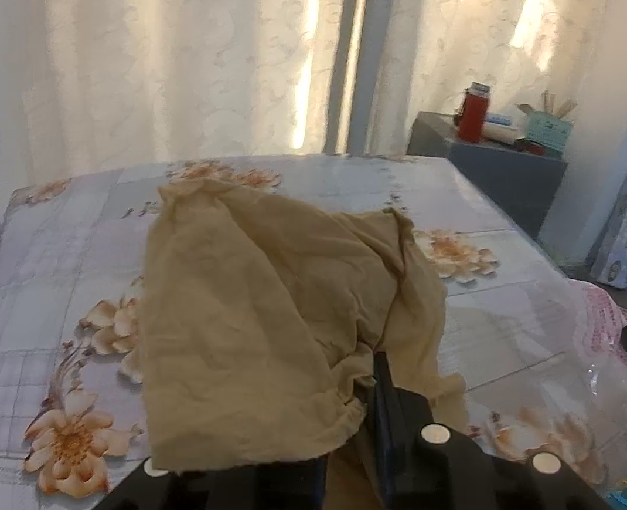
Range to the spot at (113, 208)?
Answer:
421 mm, roughly.
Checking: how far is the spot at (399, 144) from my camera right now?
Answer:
Somewhere near 1170 mm.
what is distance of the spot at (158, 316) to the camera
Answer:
I'd estimate 72 mm.
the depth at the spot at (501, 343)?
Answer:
It's about 288 mm away.
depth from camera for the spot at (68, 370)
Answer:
I'd say 231 mm.
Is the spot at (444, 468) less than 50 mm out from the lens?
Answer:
No
